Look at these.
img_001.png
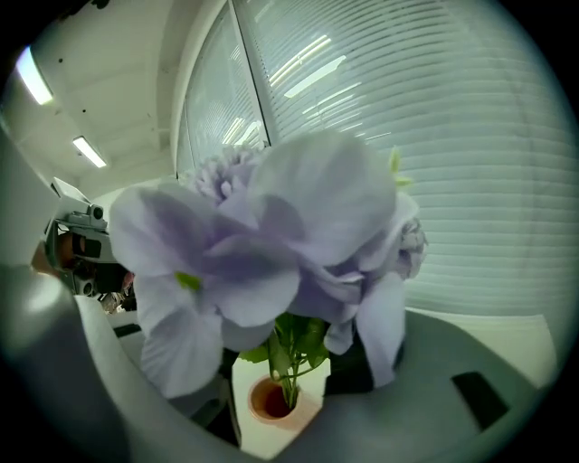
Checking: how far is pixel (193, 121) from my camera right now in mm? 860
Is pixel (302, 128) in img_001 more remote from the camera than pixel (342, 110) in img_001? yes
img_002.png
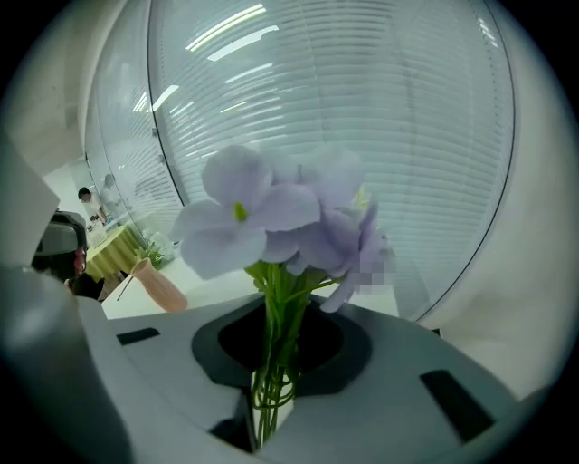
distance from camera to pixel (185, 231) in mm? 71
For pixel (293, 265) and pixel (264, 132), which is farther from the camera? pixel (264, 132)
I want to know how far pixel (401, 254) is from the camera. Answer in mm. 327
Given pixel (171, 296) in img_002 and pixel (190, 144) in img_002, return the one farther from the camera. pixel (190, 144) in img_002
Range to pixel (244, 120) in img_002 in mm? 268
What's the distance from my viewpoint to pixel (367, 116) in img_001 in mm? 188
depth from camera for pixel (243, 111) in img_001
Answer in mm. 404
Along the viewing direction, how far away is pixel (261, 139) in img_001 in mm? 380
